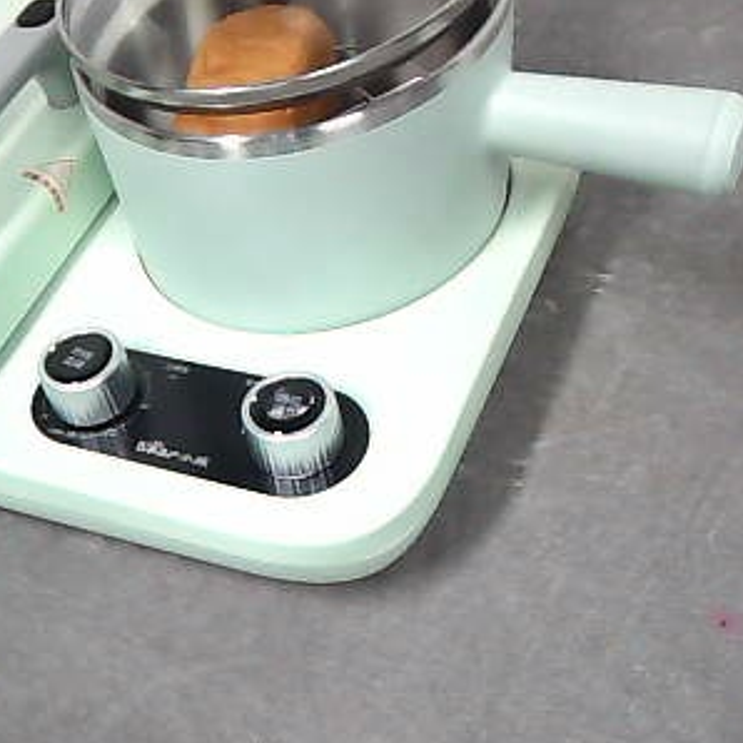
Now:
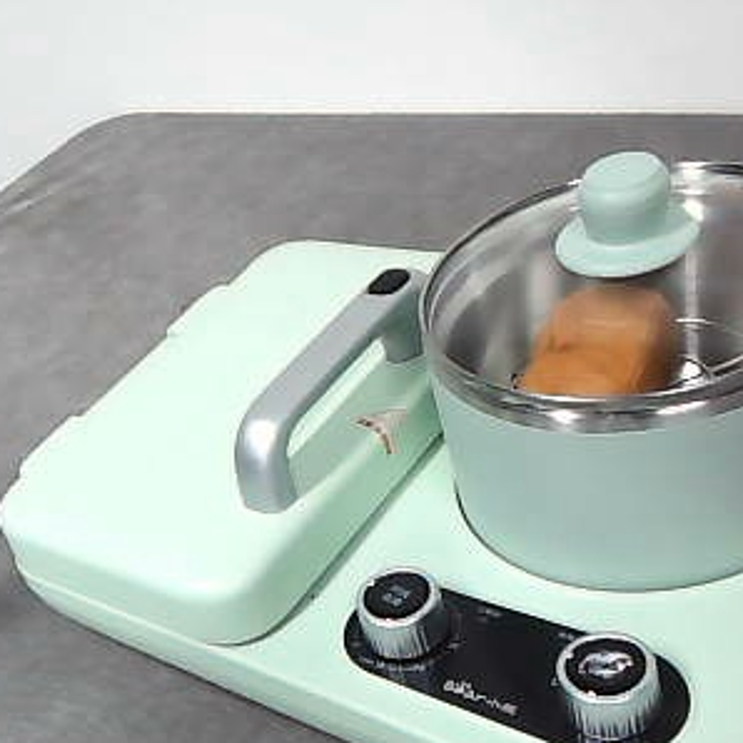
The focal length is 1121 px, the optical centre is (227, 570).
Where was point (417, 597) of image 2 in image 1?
[100, 357]
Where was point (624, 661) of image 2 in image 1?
[306, 399]
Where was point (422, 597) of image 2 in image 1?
[105, 357]
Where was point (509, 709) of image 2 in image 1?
[202, 462]
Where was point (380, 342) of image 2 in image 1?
[37, 83]
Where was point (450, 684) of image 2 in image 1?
[142, 445]
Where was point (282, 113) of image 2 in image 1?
out of view
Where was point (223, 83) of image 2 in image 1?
out of view
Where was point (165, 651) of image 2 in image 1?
out of view
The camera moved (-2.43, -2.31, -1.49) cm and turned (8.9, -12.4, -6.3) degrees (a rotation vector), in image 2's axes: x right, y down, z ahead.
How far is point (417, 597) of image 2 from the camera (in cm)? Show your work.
In image 1: (100, 357)
Lens distortion: small
Corrected for the turn = (100, 357) rotated by (-8.9, 12.4, 6.3) degrees = (358, 535)
Shift in y = 535 - 597 = -62 px
Pixels from centre = 535 - 570 = -35 px
Depth = (focal length * move down - pixels from centre * move ahead) / shift = (1121 * (-2.31) - (-35) * (-1.49)) / (-62) = (-2589.51 - 52.15) / (-62) = -2641.66 / (-62) = 42.6 cm
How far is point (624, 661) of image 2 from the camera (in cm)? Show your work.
In image 1: (306, 399)
Lens distortion: small
Corrected for the turn = (306, 399) rotated by (-8.9, 12.4, 6.3) degrees = (565, 595)
Shift in y = 595 - 661 = -66 px
Pixels from centre = 595 - 570 = 25 px
Depth = (focal length * move down - pixels from centre * move ahead) / shift = (1121 * (-2.31) - 25 * (-1.49)) / (-66) = (-2589.51 - (-37.25)) / (-66) = -2552.26 / (-66) = 38.7 cm
